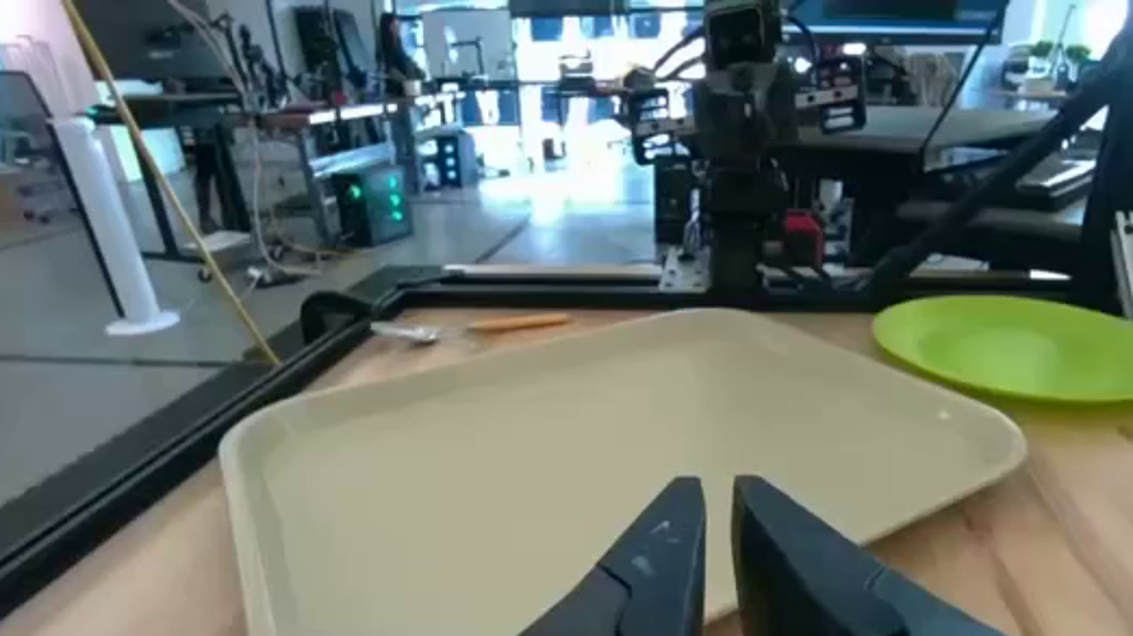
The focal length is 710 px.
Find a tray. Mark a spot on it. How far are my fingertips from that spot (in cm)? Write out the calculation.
Where the fingertips would meet: at (720, 520), depth ~ 11.0 cm
Tray: at (439, 487), depth ~ 44.3 cm
Ahead = object depth - fingertip depth = 44.3 - 11.0 = 33.3 cm
Right of the fingertips ~ -14.6 cm
Down from the fingertips ~ 3.8 cm
Distance = sqrt(ahead**2 + right**2 + down**2) = sqrt(33.3**2 + (-14.6)**2 + 3.8**2) = 36.6 cm
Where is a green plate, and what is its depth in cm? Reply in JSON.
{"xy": [1023, 348], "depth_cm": 62.3}
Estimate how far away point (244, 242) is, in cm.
380.6
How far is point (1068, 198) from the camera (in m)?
0.84
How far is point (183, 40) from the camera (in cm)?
340.1
